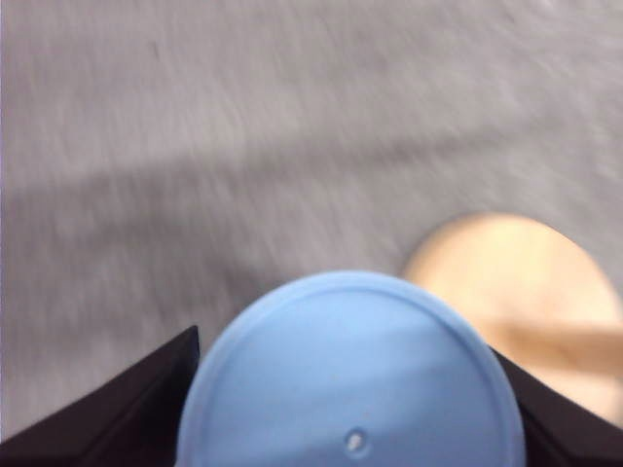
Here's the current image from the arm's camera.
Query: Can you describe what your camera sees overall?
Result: A smooth, rounded light-blue object fills the bottom of the view, with dark gripper parts on either side of it. Behind it to the right is a blurry beige object with a rounded outline, and the background is a grey surface with soft, blurry streaks.
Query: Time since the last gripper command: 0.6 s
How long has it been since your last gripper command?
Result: It has been 0.6 seconds since my last gripper command.
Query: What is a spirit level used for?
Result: A spirit level is used to check whether a surface is perfectly horizontal or vertical.
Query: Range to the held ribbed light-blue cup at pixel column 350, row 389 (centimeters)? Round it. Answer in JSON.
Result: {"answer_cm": 7}
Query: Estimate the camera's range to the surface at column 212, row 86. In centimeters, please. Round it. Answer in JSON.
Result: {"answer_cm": 22}
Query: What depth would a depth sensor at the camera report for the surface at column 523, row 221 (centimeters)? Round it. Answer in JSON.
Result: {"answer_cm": 25}
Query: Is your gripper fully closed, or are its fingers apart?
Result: Fingers apart, around a blue object
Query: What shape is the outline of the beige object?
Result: The beige object has a rounded, roughly circular outline.
